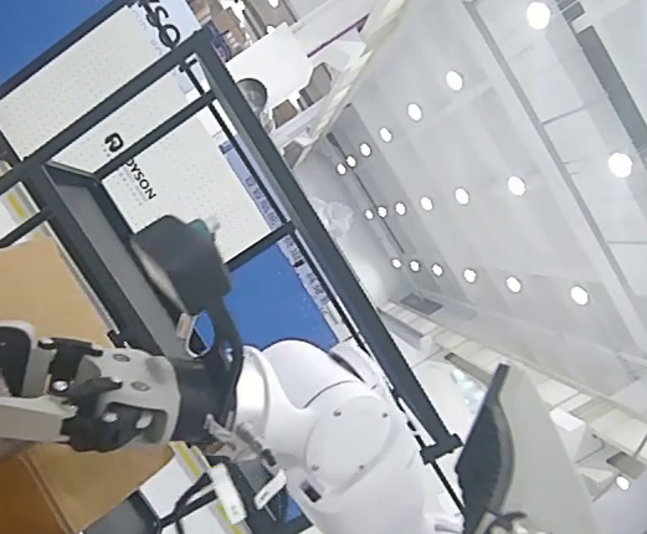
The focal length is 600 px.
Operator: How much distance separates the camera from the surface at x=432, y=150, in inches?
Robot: 250.6 in
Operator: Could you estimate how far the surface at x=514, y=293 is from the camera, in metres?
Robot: 6.657 m
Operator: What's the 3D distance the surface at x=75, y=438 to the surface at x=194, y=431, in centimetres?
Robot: 8.7 cm
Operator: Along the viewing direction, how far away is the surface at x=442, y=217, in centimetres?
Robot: 649.3 cm
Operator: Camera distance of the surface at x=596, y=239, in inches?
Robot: 232.4 in
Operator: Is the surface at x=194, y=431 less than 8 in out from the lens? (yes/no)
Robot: no
